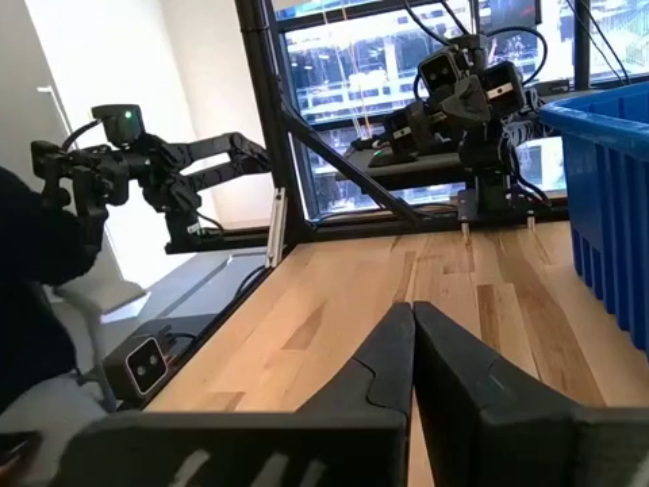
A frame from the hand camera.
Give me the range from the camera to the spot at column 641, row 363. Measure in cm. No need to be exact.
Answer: 34
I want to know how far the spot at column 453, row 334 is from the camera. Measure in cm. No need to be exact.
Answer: 8
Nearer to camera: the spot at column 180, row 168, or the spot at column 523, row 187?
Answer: spot at column 523, row 187
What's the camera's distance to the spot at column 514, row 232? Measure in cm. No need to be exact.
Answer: 67
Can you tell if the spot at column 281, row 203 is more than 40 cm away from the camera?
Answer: yes
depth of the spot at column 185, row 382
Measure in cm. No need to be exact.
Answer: 45
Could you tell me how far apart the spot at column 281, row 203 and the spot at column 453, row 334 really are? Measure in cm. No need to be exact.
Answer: 71
